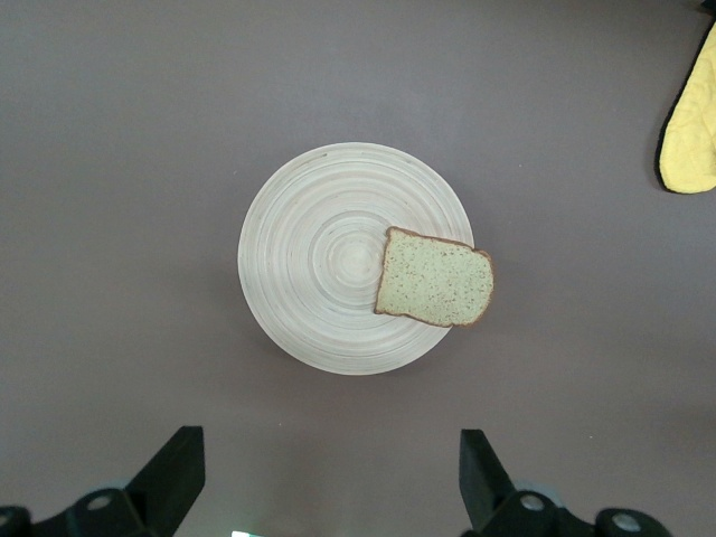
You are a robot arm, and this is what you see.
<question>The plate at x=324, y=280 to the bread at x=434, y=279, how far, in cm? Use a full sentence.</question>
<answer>The 3D distance between the plate at x=324, y=280 and the bread at x=434, y=279 comes to 14.5cm.</answer>
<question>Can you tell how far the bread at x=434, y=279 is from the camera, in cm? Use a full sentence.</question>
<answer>From where the picture was taken, the bread at x=434, y=279 is about 54.4cm away.</answer>
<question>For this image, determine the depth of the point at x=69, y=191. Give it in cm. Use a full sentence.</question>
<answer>In this image, the depth of the point at x=69, y=191 is roughly 56.5cm.</answer>
